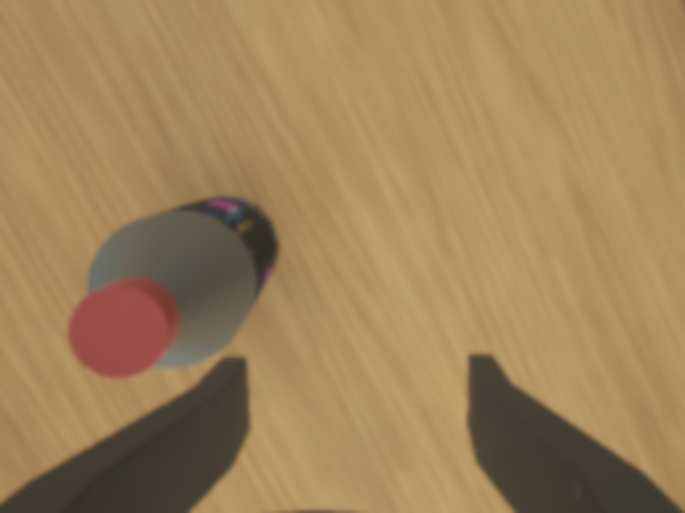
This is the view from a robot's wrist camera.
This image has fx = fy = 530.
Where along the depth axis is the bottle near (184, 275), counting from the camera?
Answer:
Around 20.3 cm
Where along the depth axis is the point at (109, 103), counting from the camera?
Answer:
Around 33.0 cm
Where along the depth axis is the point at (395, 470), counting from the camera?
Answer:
Around 37.5 cm
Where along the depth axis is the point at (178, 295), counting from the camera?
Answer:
Around 19.8 cm
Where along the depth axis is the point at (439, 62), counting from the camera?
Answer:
Around 32.5 cm
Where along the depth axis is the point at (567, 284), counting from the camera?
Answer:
Around 35.2 cm
